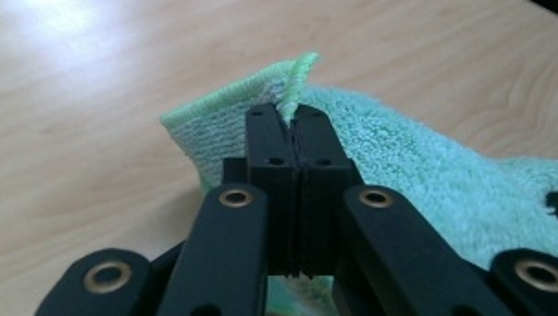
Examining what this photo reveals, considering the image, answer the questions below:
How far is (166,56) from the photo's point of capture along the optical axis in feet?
0.97

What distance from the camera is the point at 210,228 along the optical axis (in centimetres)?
6.8

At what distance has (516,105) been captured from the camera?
1.058 ft

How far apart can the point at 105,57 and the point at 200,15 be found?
0.09 meters

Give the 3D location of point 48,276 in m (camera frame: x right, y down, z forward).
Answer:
(-0.111, 0.057, 0.187)

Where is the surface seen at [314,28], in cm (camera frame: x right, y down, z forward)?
(3.1, -11.3, 34.7)

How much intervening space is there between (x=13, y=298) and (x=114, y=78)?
6.09 inches

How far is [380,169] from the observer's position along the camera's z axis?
0.514 feet

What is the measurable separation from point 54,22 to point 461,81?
330 mm

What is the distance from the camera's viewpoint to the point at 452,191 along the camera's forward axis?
0.537 ft

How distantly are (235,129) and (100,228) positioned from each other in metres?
0.11

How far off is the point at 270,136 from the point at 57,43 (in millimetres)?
265

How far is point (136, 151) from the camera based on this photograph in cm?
23.9

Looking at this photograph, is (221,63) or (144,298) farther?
(221,63)

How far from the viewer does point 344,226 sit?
0.08 metres

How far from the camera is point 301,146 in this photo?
95mm

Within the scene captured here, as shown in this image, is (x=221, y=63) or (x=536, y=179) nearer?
(x=536, y=179)

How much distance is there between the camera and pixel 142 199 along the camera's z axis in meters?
0.22

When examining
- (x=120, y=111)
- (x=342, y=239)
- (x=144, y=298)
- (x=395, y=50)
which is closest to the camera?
(x=144, y=298)

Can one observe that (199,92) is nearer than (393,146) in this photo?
No

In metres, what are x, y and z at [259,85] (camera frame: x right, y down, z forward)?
(-0.006, -0.024, 0.131)

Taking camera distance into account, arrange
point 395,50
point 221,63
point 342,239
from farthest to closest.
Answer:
point 395,50, point 221,63, point 342,239

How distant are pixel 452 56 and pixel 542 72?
8.0 cm
